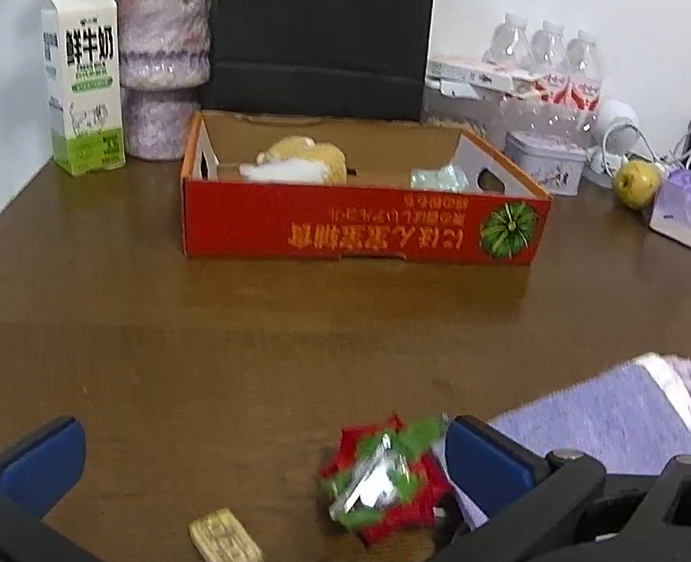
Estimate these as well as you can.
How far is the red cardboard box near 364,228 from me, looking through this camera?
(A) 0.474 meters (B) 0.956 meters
A
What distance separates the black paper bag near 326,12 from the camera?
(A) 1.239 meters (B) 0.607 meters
B
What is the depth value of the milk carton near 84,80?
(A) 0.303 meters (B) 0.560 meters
B
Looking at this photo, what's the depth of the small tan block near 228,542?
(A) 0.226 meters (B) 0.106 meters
A
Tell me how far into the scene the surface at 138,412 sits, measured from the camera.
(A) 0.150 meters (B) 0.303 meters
B
